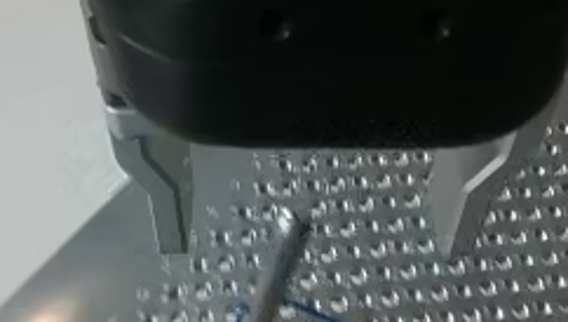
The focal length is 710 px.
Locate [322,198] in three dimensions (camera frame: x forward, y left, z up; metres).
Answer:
(0.405, -0.022, -0.021)

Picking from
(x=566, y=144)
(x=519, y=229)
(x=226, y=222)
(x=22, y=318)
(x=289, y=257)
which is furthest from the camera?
(x=566, y=144)

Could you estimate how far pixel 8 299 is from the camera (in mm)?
345

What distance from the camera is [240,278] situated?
0.371 m

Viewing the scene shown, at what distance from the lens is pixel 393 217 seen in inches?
15.98

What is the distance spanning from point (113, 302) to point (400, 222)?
0.165 metres

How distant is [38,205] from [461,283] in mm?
233

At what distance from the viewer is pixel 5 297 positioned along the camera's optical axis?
0.347m

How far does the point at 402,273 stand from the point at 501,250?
60mm

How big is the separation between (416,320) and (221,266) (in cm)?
10.8

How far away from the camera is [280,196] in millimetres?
401

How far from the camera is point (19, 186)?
381 mm

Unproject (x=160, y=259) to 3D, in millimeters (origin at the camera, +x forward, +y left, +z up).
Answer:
(369, 64, -52)

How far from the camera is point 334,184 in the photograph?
1.350 feet

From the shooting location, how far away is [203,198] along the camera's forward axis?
0.392m

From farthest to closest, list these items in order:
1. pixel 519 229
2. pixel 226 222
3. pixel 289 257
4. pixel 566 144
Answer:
pixel 566 144, pixel 519 229, pixel 226 222, pixel 289 257

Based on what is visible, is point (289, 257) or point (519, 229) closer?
point (289, 257)

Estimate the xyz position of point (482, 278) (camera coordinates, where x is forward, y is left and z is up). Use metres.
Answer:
(0.394, -0.109, -0.065)

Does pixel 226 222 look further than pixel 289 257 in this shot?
Yes

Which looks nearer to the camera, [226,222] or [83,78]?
[226,222]

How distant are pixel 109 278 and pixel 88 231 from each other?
0.095 ft

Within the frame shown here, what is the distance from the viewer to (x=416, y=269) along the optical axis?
1.286ft

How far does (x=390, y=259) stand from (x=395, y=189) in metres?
0.046
